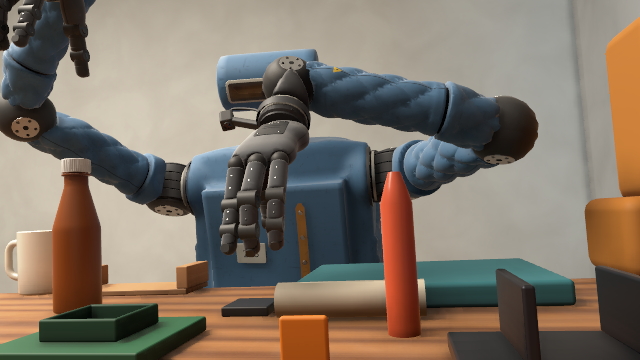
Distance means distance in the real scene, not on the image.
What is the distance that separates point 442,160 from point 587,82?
6.721 feet

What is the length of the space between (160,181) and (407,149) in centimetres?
51.3

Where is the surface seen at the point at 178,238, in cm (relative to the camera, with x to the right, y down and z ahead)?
(-86.0, 35.6, 278.2)

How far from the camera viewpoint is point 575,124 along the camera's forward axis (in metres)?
2.420

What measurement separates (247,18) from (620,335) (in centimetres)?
281.0

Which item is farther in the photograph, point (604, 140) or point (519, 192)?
point (519, 192)

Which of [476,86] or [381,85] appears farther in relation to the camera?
[476,86]

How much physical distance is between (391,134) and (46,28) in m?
2.060

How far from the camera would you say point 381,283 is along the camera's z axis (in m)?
0.423

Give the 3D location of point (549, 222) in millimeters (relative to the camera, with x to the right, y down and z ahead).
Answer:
(1210, 224, 2412)

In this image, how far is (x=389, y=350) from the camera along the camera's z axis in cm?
32.4

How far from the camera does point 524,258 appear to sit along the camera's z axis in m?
2.423

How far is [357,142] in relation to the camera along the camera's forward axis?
935 mm

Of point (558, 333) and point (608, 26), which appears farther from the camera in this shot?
point (608, 26)

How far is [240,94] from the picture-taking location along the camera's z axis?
2.952 feet

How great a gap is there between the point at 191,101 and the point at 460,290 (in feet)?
8.600

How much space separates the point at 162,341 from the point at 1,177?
335.9 centimetres

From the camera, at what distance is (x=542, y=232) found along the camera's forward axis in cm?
241.6

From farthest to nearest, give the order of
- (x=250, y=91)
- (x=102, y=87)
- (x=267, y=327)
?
(x=102, y=87) → (x=250, y=91) → (x=267, y=327)

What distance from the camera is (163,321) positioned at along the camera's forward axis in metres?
0.398

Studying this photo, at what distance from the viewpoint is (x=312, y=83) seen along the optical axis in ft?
1.907

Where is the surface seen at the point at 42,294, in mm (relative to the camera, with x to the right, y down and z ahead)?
(-414, 171, 682)

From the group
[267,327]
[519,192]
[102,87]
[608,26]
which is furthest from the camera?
[102,87]
